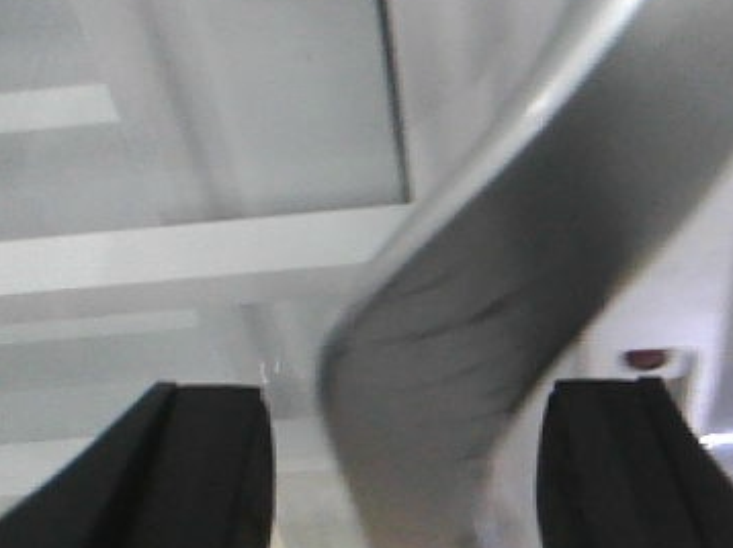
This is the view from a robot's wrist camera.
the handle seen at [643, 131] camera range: 3.7 inches
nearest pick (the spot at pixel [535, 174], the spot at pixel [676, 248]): the spot at pixel [535, 174]
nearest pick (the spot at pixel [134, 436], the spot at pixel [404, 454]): the spot at pixel [134, 436]
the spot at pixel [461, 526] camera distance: 5.2 inches
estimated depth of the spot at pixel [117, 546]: 3.4 inches
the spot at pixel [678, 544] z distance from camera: 3.3 inches
